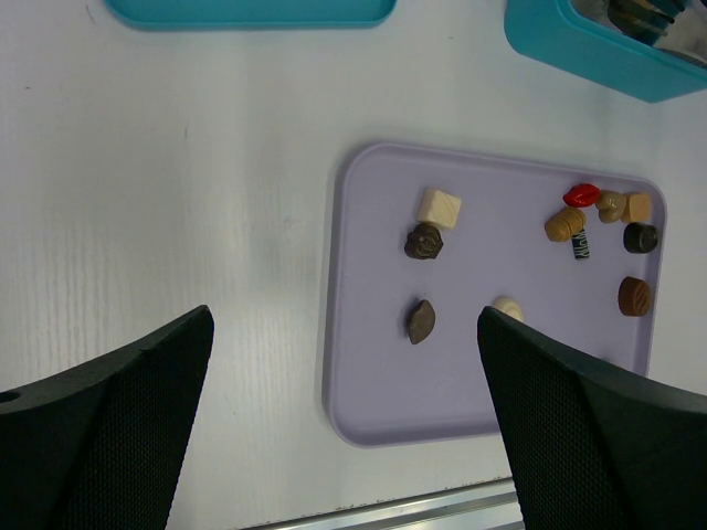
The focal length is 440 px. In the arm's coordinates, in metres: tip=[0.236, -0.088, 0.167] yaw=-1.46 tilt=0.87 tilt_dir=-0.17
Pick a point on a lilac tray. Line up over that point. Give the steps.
Lilac tray: pixel (393, 391)
Going straight down, the gripper lands at: (277, 282)
Error right in the picture ≈ 0.086 m
Error up in the picture ≈ -0.086 m
Picture right, in the arm's axes = (cos(yaw), sin(yaw)) = (cos(-1.46), sin(-1.46)) = (0.111, -0.994)
Picture up, in the arm's axes = (-sin(yaw), cos(yaw)) = (0.994, 0.111)
Move = error right × picture right + error up × picture up = 0.086 × (0.111, -0.994) + (-0.086) × (0.994, 0.111) = (-0.076, -0.095) m
Target = tip + move = (0.236, -0.088) + (-0.076, -0.095) = (0.160, -0.183) m
Length of the move = √((-0.076)² + (-0.095)²) = 0.122 m
Lined up already (within 0.02 m)? 0.122 ≥ 0.02, so no
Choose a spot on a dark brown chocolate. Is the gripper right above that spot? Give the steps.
Dark brown chocolate: pixel (423, 245)
Going straight down, the gripper lands at: (277, 282)
Error right in the picture ≈ 0.100 m
Error up in the picture ≈ 0.025 m
Picture right, in the arm's axes = (cos(yaw), sin(yaw)) = (cos(-1.46), sin(-1.46)) = (0.111, -0.994)
Picture up, in the arm's axes = (-sin(yaw), cos(yaw)) = (0.994, 0.111)
Move = error right × picture right + error up × picture up = 0.100 × (0.111, -0.994) + 0.025 × (0.994, 0.111) = (0.036, -0.097) m
Target = tip + move = (0.236, -0.088) + (0.036, -0.097) = (0.272, -0.185) m
Length of the move = √(0.036² + (-0.097)²) = 0.103 m
Lined up (within 0.02 m)? 0.103 ≥ 0.02, so no
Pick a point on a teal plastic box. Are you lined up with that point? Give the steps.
Teal plastic box: pixel (546, 30)
Going straight down, the gripper lands at: (277, 282)
Error right in the picture ≈ 0.185 m
Error up in the picture ≈ 0.178 m
Picture right, in the arm's axes = (cos(yaw), sin(yaw)) = (cos(-1.46), sin(-1.46)) = (0.111, -0.994)
Picture up, in the arm's axes = (-sin(yaw), cos(yaw)) = (0.994, 0.111)
Move = error right × picture right + error up × picture up = 0.185 × (0.111, -0.994) + 0.178 × (0.994, 0.111) = (0.197, -0.164) m
Target = tip + move = (0.236, -0.088) + (0.197, -0.164) = (0.433, -0.252) m
Length of the move = √(0.197² + (-0.164)²) = 0.256 m
Lined up (within 0.02 m)? 0.256 ≥ 0.02, so no
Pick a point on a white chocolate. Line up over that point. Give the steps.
White chocolate: pixel (440, 207)
Going straight down, the gripper lands at: (277, 282)
Error right in the picture ≈ 0.114 m
Error up in the picture ≈ 0.053 m
Picture right, in the arm's axes = (cos(yaw), sin(yaw)) = (cos(-1.46), sin(-1.46)) = (0.111, -0.994)
Picture up, in the arm's axes = (-sin(yaw), cos(yaw)) = (0.994, 0.111)
Move = error right × picture right + error up × picture up = 0.114 × (0.111, -0.994) + 0.053 × (0.994, 0.111) = (0.065, -0.107) m
Target = tip + move = (0.236, -0.088) + (0.065, -0.107) = (0.301, -0.195) m
Length of the move = √(0.065² + (-0.107)²) = 0.125 m
Lined up already (within 0.02 m)? 0.125 ≥ 0.02, so no
